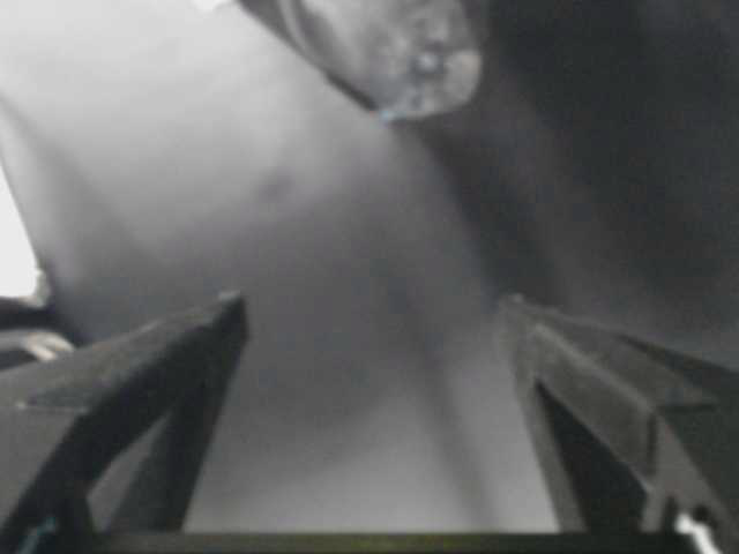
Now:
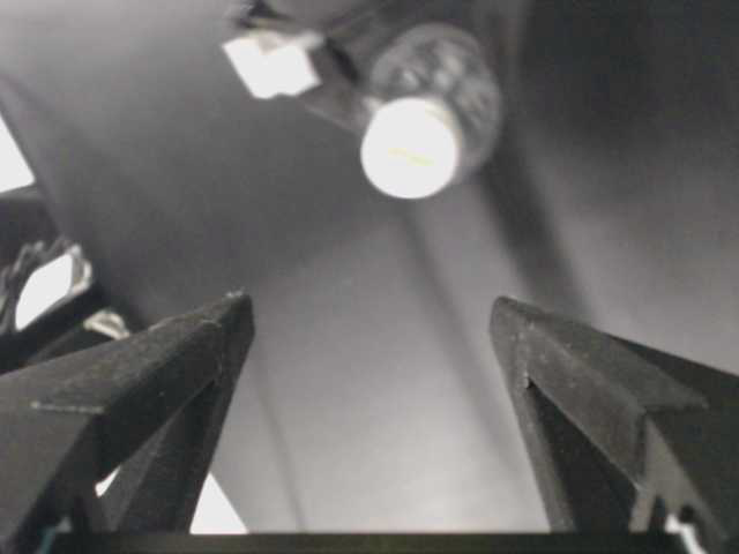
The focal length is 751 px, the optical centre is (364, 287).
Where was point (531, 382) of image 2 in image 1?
on the gripper
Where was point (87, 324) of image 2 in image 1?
[28, 338]
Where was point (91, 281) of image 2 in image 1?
[49, 302]
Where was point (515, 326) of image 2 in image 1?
on the gripper
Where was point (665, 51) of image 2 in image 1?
[652, 39]
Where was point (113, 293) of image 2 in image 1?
[69, 318]
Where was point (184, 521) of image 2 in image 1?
on the gripper
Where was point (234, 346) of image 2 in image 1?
on the gripper
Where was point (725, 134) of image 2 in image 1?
[726, 128]
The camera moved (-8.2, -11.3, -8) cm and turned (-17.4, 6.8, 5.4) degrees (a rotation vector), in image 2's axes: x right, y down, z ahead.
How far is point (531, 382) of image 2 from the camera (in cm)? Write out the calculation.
Match in image 1: it moves with the camera, so can't triangulate
Depth by eye: about 13.2 cm
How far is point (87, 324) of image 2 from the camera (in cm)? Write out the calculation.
Match in image 1: (28, 338)
Lens distortion: small
With the camera's turn undone = (28, 338) rotated by (17.4, -6.8, -5.4) degrees = (-98, 142)
Parallax in x = -98 - 87 = -185 px
Pixels from centre = -98 - 364 = -462 px
Depth = (focal length * move right - pixels from centre * move ahead) / parallax = (751 * (-8.2) - (-462) * (-8)) / (-185) = (-6158.2 - 3696) / (-185) = -9854.2 / (-185) = 53.3 cm
